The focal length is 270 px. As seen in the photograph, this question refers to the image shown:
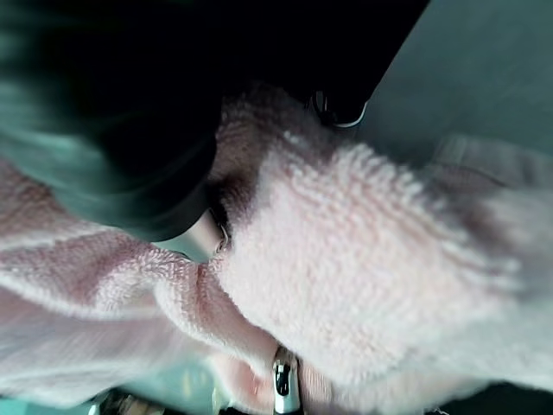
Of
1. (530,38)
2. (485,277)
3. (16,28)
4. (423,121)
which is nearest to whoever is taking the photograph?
(16,28)

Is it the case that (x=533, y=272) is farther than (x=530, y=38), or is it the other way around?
(x=530, y=38)

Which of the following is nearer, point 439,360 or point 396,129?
point 439,360

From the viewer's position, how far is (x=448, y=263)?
0.092m

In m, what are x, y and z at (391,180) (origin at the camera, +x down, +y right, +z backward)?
(-0.014, 0.044, -0.094)

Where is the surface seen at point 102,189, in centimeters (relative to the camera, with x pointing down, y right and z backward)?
(-0.8, -4.2, -7.2)

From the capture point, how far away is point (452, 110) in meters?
0.177

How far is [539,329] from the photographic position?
96mm

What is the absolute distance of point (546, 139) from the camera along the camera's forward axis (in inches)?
5.97

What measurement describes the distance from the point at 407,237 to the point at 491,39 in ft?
0.634

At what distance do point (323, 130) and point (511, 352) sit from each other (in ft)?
0.367

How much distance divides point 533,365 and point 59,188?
180 mm

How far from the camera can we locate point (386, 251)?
0.097 m

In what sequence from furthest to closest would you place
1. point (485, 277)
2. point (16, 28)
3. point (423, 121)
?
point (423, 121)
point (485, 277)
point (16, 28)

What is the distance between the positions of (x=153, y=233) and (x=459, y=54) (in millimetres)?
238

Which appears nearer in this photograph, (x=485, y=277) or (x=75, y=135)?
(x=75, y=135)

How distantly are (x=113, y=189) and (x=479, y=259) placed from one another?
0.380ft

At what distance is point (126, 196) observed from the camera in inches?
2.99

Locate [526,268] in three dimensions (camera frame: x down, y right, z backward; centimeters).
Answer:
(1.6, 9.0, -9.2)

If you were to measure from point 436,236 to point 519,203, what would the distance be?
4.3 cm

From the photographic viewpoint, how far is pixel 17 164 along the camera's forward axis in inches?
2.73

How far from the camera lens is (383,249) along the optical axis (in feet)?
0.318

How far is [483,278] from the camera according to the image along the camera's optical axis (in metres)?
0.091
